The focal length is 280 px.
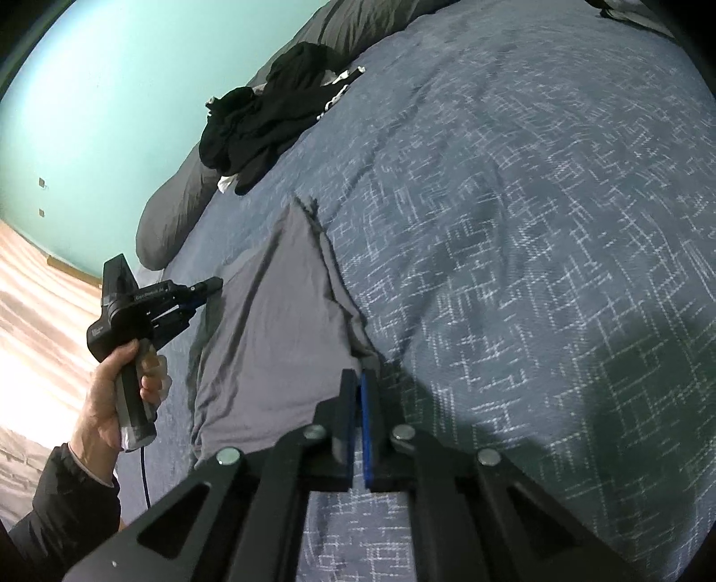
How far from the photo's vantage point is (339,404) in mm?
97

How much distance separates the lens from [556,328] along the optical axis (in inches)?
3.48

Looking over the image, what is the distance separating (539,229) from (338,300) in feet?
0.414

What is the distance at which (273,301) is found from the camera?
0.733ft

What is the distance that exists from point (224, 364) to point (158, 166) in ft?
4.309

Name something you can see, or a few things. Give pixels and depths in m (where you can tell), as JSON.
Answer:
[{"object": "turquoise wall", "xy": [112, 112]}, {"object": "flat grey cotton garment", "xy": [278, 340], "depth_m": 0.201}]

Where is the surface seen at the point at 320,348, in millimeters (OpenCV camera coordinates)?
(-23, 26, 169)

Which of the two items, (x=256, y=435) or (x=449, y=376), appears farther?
(x=256, y=435)

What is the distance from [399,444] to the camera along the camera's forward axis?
0.244 feet

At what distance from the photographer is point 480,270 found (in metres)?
0.126

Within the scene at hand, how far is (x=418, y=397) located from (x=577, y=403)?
0.073 meters

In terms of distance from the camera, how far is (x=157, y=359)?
0.241m

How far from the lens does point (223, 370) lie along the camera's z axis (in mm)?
237

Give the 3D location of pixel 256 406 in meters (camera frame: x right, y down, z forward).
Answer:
(-0.076, 0.075, 0.187)

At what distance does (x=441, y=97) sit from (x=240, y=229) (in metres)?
0.355

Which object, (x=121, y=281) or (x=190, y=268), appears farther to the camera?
(x=190, y=268)

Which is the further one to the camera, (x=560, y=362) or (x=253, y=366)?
(x=253, y=366)

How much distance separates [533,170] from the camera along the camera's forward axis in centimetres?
11.7
